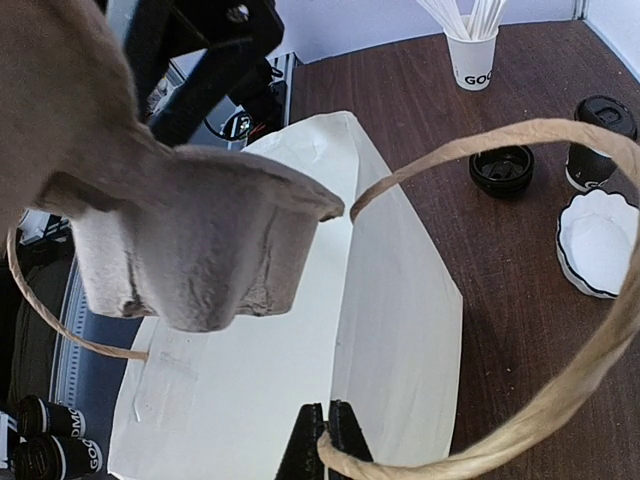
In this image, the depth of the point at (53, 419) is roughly 392 mm.
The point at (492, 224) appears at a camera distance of 401 mm.
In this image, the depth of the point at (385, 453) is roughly 92 mm.
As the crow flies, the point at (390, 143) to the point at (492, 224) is 203 mm.
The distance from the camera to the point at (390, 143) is 509 mm.
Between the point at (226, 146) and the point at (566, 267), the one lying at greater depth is the point at (226, 146).
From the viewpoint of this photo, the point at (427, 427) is 127 mm away.
